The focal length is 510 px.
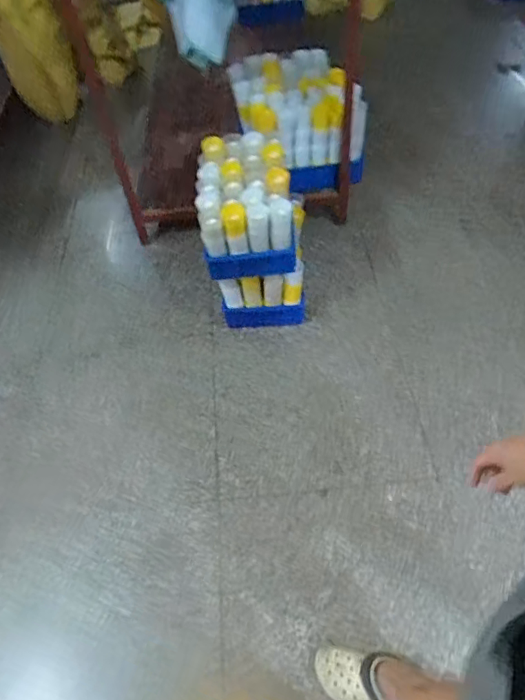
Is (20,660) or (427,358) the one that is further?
(427,358)

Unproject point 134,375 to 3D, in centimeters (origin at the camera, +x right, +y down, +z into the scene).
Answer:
(-39.1, 7.9, 155.4)

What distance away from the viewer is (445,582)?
1186 millimetres

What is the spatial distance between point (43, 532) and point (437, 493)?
1.026 meters

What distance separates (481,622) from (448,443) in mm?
447

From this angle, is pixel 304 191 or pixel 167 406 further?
pixel 304 191

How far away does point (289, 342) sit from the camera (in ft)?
5.329

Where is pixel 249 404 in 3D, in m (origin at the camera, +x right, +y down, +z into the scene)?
(-0.038, 0.164, 1.522)

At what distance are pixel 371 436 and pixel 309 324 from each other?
0.421 metres

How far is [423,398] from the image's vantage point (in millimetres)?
1491

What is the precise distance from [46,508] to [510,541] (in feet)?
3.875

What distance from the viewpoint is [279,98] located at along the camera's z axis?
1.664 m

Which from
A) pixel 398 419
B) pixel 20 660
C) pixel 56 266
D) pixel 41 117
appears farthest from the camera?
pixel 41 117

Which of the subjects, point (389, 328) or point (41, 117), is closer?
point (389, 328)

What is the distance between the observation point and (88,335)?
167.2cm

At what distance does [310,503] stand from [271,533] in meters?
0.127

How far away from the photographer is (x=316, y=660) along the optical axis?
108.0 cm

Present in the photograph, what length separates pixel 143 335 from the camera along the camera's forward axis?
5.375ft

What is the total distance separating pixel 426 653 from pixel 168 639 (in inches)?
22.39

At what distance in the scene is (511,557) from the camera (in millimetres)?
1202

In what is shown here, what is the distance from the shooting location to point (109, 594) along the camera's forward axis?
48.12 inches

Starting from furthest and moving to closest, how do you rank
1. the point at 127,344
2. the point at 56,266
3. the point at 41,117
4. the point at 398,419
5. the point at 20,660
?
the point at 41,117, the point at 56,266, the point at 127,344, the point at 398,419, the point at 20,660

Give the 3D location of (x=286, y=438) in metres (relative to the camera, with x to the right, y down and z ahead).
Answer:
(0.067, 0.248, 1.422)
